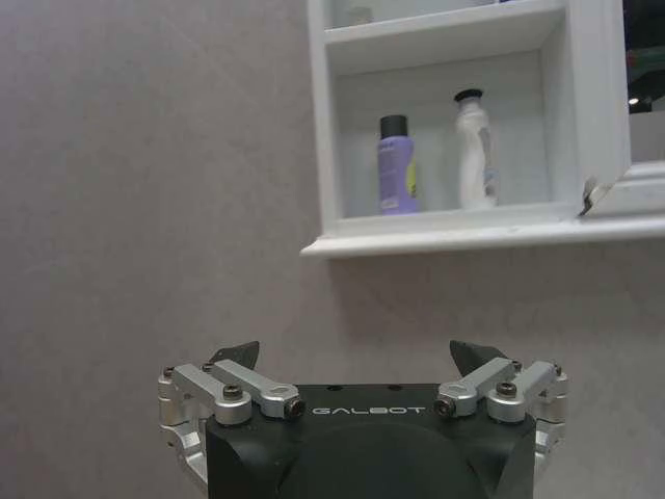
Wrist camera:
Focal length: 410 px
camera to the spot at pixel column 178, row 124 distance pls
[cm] 52.9 cm
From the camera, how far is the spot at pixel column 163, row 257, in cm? 54.0 cm
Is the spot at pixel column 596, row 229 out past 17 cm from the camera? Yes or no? yes
